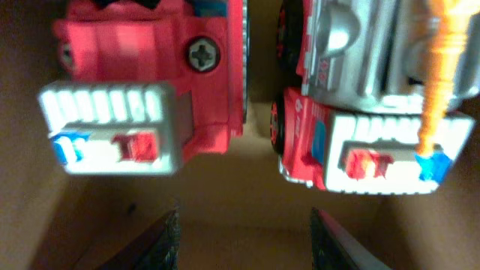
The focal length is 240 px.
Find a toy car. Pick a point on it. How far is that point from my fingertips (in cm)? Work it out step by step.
Where the fingertips would meet: pixel (237, 223), depth ≈ 9.5 cm
Toy car: pixel (154, 56), depth ≈ 6.5 cm
Ahead = object depth - fingertip depth = 6.5 - 9.5 = -3.0 cm
Right of the fingertips ≈ -2.2 cm
Down from the fingertips ≈ -5.6 cm
Distance = √(ahead² + right² + down²) = √((-3.0)² + (-2.2)² + (-5.6)²) = 6.7 cm
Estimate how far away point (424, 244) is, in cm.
11.6
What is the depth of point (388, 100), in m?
0.07
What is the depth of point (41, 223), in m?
0.11
